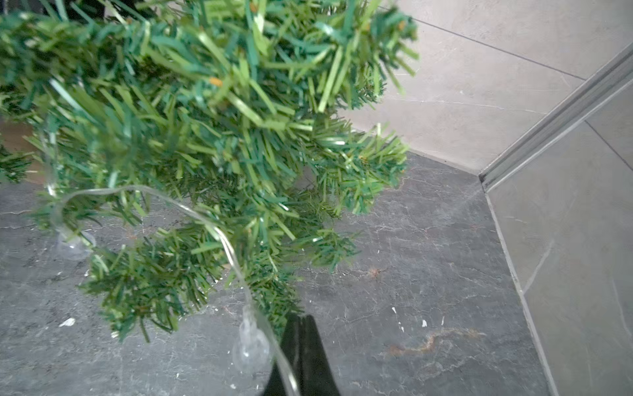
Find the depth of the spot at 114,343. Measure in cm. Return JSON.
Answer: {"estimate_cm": 23.3}
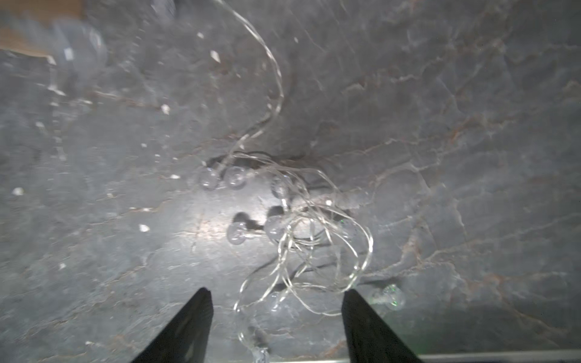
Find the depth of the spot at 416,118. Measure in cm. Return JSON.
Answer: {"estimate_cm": 13.9}
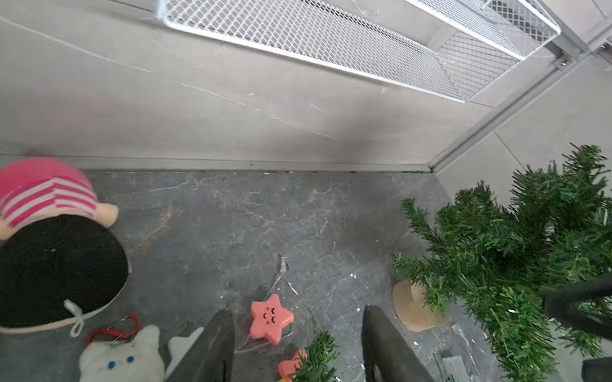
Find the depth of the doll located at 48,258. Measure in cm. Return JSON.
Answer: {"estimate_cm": 24.8}
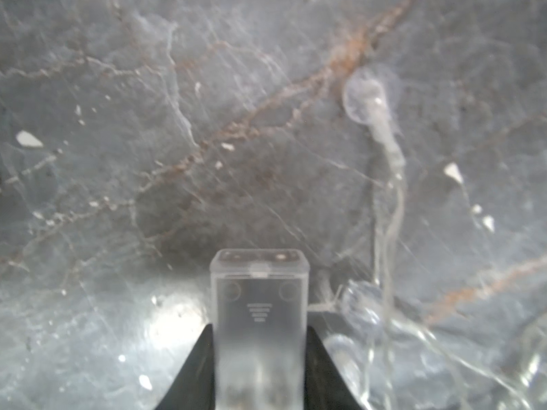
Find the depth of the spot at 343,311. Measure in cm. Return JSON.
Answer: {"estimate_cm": 9.8}
